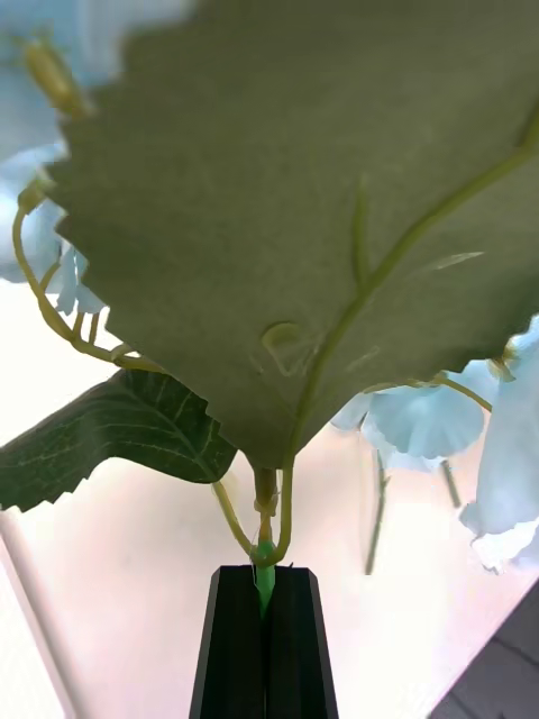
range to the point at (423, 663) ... 21.7 in
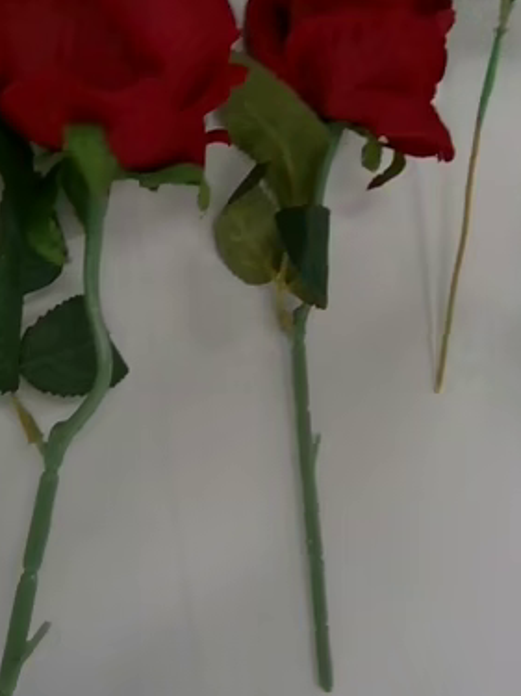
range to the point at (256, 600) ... 12.3 in
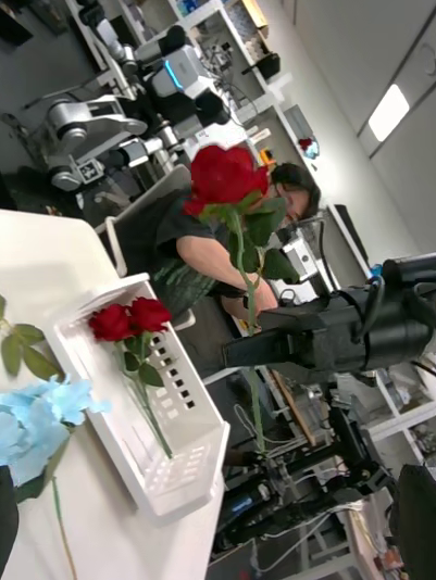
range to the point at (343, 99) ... 213.3 in
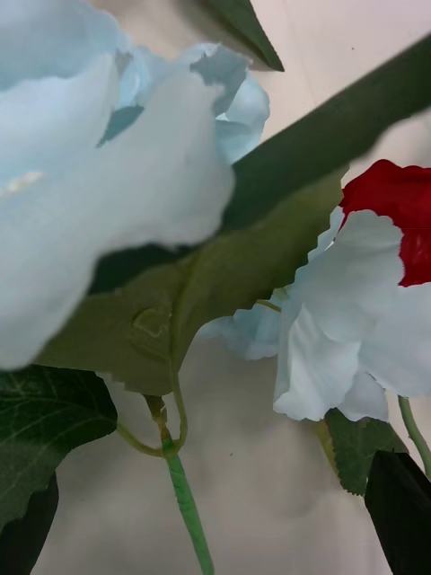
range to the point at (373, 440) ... 6.4 in
